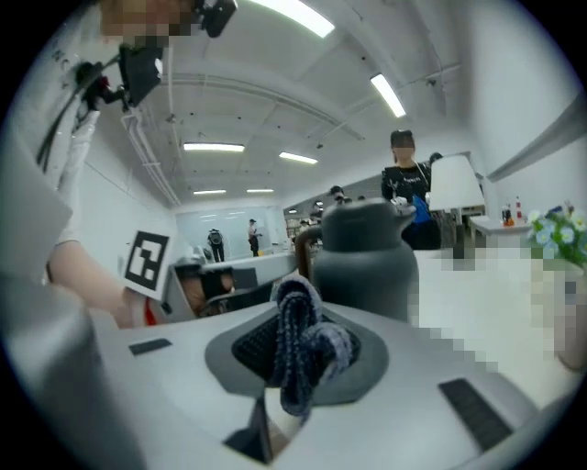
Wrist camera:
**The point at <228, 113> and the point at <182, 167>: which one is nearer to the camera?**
point at <228, 113>

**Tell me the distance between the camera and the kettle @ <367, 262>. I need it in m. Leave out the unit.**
0.12

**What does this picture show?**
A fisheye view from a gripper holding a dark, fuzzy cloth-like item in front of a grey kettle or jug on a white table, with people in a bright room behind.

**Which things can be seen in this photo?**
Grey jug or kettle, dark fuzzy cloth-like item, white table, lamp-like white shade, flowers, black-and-white square marker, people, ceiling lights

